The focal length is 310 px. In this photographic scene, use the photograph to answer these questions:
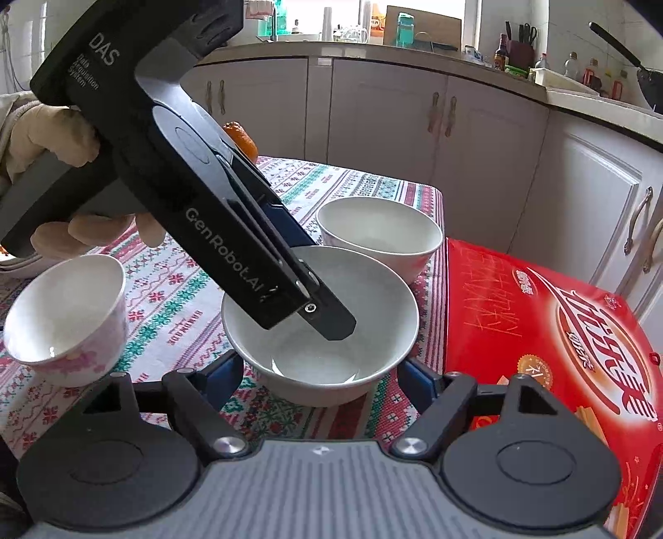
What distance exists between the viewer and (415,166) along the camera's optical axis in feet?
3.231

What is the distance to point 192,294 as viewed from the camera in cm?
25.2

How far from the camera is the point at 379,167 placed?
102.5 cm

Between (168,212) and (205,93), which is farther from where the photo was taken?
(205,93)

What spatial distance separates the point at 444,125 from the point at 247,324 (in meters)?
1.000

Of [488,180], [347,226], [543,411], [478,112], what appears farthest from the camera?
[488,180]

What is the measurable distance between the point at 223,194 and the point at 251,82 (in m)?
1.120

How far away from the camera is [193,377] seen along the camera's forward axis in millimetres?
99

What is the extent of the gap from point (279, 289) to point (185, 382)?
4.2cm

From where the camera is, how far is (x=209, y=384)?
104mm

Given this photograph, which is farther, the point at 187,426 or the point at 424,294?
the point at 424,294

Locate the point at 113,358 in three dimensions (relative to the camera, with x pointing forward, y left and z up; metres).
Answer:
(0.167, 0.138, -0.049)

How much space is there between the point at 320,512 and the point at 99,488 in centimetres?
4.0

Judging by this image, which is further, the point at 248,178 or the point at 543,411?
the point at 248,178

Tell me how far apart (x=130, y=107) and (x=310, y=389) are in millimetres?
120

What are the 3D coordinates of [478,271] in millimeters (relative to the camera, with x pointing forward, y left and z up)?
(318, -179, 14)

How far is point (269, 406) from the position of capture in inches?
6.91

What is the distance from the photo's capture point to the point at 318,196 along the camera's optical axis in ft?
1.396

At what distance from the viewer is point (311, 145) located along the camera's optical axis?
1.038 m

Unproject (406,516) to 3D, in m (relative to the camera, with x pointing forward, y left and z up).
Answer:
(0.036, -0.013, -0.036)

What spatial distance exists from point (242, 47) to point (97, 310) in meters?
1.065

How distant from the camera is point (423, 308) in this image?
0.252 m

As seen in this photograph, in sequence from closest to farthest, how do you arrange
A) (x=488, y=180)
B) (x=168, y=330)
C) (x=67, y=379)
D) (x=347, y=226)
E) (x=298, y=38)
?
(x=67, y=379) → (x=168, y=330) → (x=347, y=226) → (x=488, y=180) → (x=298, y=38)
